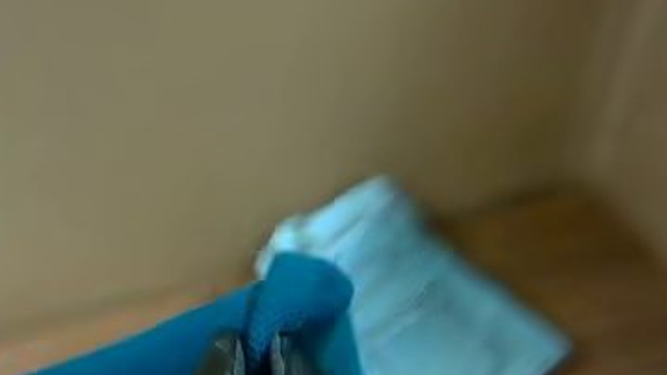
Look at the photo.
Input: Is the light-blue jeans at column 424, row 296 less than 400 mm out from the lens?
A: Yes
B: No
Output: B
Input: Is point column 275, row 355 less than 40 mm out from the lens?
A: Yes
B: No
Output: B
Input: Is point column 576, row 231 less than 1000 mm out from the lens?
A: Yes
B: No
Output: A
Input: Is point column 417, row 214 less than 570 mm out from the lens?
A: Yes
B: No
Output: B
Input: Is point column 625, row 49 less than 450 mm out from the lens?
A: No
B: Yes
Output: A
